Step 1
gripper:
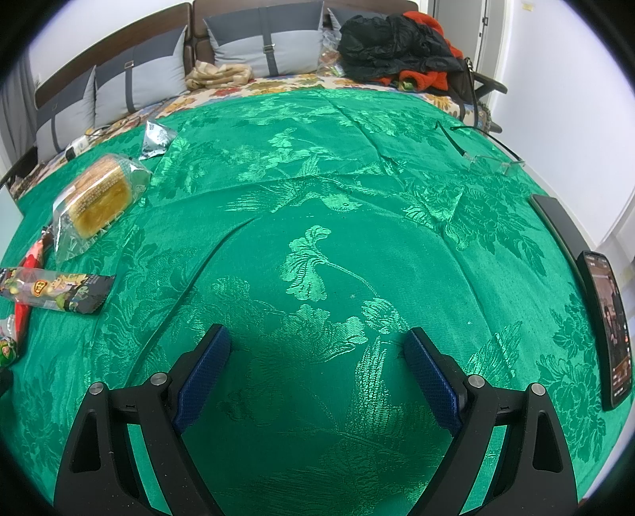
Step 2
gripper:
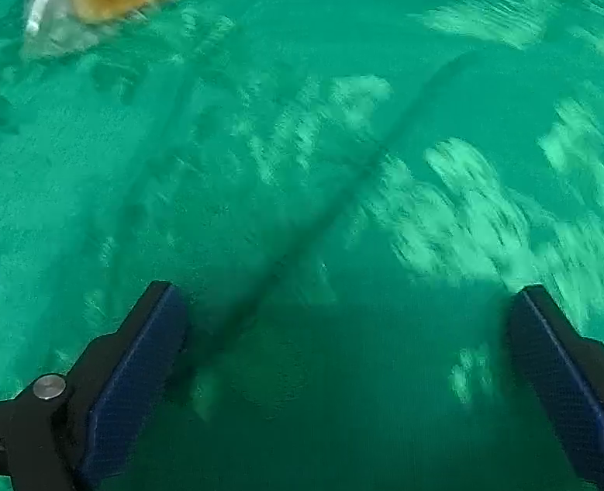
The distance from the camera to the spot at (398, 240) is 133 millimetres.
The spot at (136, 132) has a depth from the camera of 163 millimetres.
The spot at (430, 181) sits 140 millimetres from the camera.
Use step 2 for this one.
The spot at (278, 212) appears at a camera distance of 141 millimetres.
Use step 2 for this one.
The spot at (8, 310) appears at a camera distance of 135 millimetres.
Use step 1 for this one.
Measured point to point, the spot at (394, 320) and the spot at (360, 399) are 45 millimetres apart.
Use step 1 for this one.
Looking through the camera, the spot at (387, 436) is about 88 millimetres away.
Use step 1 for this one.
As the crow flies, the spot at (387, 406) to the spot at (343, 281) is 72 millimetres.
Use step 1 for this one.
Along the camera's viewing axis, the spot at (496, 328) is 116 millimetres out.
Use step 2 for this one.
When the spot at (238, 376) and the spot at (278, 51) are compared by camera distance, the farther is the spot at (278, 51).
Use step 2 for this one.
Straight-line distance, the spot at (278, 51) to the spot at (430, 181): 81 millimetres.
